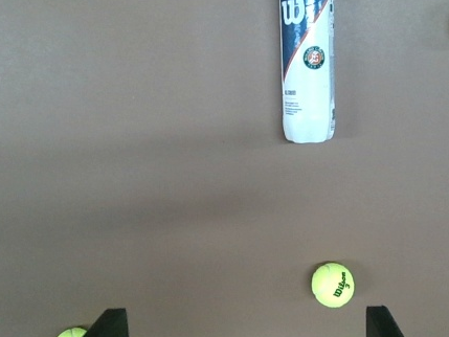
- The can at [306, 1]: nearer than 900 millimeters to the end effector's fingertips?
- Yes.
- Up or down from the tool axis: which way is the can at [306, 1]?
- Up.
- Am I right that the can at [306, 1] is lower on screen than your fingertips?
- No.
